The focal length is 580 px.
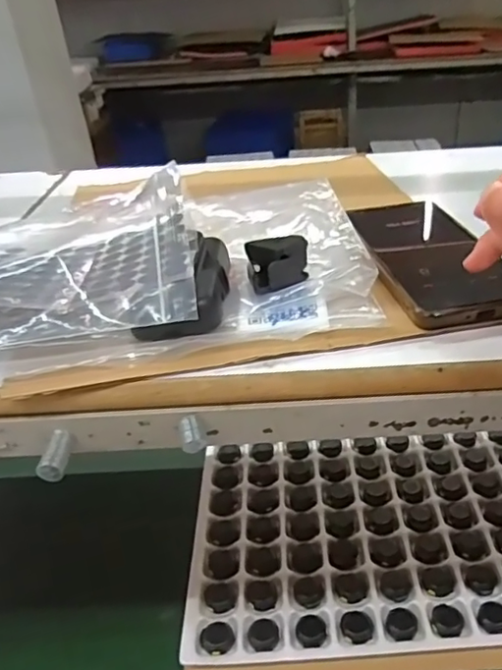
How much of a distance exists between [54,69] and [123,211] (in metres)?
2.21

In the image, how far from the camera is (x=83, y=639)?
56.9 cm

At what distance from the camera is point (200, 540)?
2.071ft

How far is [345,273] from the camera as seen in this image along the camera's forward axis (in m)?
0.36

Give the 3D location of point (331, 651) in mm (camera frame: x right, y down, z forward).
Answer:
(75, 296, 513)

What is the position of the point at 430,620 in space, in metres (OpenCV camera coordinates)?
(0.172, 0.274, 0.522)

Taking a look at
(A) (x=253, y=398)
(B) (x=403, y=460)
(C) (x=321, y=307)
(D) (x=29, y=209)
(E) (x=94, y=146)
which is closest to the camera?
(A) (x=253, y=398)

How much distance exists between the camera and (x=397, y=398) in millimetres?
307

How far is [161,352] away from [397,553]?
41.2cm

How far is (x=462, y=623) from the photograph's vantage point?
0.52 metres

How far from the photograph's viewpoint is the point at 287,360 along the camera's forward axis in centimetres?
30.9

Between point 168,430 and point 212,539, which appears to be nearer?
point 168,430

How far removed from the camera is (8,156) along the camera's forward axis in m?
2.25

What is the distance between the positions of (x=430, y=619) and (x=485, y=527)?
13.3 cm

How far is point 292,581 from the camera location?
578 mm

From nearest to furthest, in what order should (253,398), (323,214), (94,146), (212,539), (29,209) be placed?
(253,398) → (323,214) → (29,209) → (212,539) → (94,146)

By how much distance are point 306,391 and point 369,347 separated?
0.144 ft

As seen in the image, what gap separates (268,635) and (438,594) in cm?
17.4

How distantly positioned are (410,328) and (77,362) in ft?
0.59

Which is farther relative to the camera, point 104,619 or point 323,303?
point 104,619

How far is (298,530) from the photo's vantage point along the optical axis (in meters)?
0.63

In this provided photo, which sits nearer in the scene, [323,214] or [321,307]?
[321,307]

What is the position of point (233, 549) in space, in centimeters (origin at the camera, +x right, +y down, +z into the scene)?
(-1.9, 23.5, 61.8)
